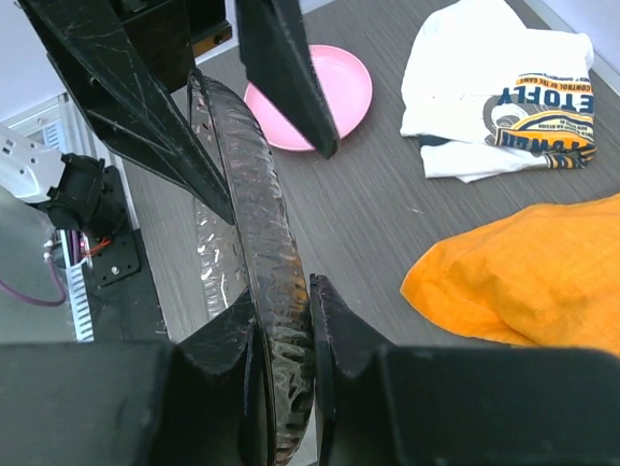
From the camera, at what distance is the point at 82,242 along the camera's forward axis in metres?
0.644

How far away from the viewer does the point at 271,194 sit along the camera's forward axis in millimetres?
128

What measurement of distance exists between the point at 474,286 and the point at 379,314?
0.384 ft

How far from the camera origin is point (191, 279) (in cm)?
58.9

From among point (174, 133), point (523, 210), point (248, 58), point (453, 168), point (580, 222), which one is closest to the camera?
point (174, 133)

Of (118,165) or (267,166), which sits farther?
(118,165)

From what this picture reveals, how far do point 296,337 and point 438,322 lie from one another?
17.05 inches

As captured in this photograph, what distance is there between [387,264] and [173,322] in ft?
0.980

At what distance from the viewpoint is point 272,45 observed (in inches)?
7.45

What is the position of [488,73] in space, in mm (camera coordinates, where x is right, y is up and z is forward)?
(251, 224, 592)

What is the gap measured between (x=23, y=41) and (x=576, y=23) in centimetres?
87.2

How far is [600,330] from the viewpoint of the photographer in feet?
1.220

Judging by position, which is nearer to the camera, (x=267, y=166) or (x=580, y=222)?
(x=267, y=166)

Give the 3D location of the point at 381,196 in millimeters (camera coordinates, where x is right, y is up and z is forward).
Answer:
(100, 51, 587)

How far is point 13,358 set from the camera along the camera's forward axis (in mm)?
33

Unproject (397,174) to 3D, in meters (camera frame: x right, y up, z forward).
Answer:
(0.122, 0.082, 0.596)

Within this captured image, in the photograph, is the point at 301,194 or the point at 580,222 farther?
the point at 301,194

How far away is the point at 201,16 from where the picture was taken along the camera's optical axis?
0.679 feet

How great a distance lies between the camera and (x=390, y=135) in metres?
0.621

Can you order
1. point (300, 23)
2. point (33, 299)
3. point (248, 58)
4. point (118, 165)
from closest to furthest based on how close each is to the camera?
1. point (300, 23)
2. point (248, 58)
3. point (33, 299)
4. point (118, 165)

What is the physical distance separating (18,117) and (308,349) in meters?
0.880

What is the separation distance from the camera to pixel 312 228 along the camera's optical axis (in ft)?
1.926

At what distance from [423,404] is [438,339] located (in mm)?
508
